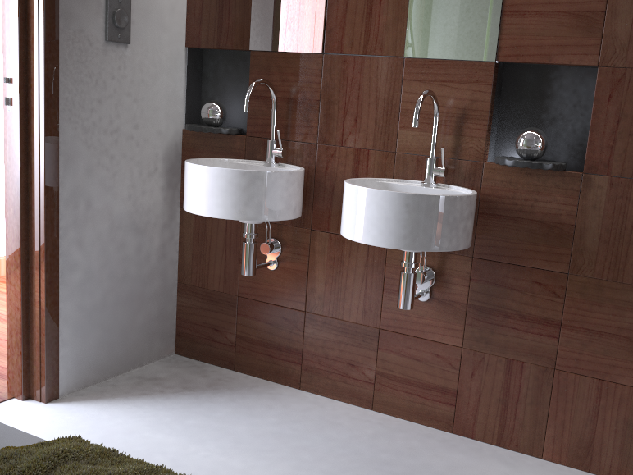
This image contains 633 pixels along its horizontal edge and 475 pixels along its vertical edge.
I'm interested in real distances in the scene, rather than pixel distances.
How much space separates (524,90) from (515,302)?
70cm

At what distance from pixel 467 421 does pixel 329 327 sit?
2.01 ft

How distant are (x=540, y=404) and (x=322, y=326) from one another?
2.77ft

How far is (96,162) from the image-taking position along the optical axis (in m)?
2.61

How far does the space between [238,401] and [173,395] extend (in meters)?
0.24

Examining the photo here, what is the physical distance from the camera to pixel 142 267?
289 cm

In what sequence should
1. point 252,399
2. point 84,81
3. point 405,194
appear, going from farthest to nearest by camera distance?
point 252,399, point 84,81, point 405,194

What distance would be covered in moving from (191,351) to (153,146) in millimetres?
871

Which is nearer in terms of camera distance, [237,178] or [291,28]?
[237,178]

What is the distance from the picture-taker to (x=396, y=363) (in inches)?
102

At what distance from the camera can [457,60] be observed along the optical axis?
2.36 meters

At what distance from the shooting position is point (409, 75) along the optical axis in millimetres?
2446

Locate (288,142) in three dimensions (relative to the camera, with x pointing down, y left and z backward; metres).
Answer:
(-0.35, 0.10, -2.72)

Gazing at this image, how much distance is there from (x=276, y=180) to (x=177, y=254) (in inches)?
32.3

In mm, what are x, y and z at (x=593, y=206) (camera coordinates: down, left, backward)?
(-96, -848, -2190)

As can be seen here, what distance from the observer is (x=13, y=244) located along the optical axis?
2.50 meters

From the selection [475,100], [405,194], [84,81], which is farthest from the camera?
[84,81]

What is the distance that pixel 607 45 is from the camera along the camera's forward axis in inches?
83.4

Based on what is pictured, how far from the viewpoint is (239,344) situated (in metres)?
2.95

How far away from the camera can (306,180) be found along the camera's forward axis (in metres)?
2.70

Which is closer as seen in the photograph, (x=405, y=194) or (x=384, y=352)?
(x=405, y=194)

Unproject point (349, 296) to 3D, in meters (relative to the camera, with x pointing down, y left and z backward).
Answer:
(0.22, -0.12, -2.67)

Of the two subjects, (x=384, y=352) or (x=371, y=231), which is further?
(x=384, y=352)
